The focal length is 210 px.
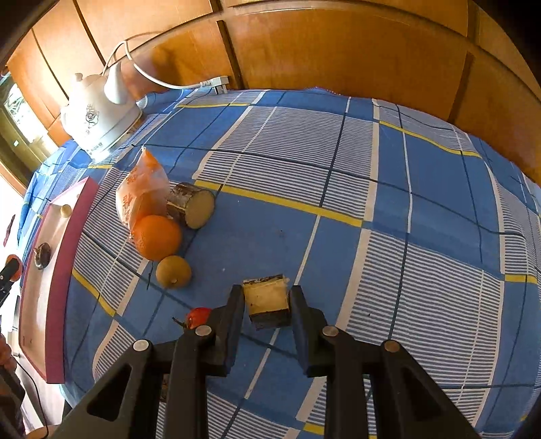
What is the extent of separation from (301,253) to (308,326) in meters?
0.072

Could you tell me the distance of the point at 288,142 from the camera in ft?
0.684

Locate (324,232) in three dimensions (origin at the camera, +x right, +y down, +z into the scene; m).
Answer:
(0.045, -0.003, 0.157)

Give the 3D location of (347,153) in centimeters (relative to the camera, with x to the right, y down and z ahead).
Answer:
(8.3, -8.5, 19.0)

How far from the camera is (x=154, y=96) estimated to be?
0.371 meters

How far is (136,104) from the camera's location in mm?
299

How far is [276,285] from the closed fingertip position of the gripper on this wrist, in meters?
0.009

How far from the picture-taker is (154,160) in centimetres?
16.2

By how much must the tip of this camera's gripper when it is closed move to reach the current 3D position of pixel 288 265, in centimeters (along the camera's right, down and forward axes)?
(1.5, -1.5, 2.2)

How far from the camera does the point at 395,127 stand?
19.9 cm

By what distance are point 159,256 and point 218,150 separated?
0.453ft

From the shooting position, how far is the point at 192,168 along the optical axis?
0.214 metres

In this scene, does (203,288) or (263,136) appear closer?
(203,288)

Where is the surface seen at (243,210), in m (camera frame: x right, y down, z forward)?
(-0.020, -0.022, 0.179)

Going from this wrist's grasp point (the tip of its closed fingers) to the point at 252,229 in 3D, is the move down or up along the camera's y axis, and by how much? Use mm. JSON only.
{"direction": "up", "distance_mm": 42}

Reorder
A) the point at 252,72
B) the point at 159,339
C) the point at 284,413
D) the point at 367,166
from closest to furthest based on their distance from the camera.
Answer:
the point at 284,413
the point at 159,339
the point at 367,166
the point at 252,72

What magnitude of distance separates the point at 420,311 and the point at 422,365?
0.042 metres

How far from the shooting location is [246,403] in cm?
10.8

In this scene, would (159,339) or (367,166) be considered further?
(367,166)

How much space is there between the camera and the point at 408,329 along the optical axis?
11.3 cm

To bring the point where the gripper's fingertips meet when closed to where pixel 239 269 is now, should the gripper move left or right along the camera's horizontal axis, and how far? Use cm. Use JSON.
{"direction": "left", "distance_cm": 2.2}

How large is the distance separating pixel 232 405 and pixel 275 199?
169mm

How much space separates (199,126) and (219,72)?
16.0cm

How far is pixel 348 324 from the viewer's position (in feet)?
0.409

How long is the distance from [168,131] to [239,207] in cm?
20.1

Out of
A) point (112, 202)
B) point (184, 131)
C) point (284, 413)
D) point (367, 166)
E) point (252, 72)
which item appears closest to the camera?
point (284, 413)

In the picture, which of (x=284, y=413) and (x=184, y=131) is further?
(x=184, y=131)
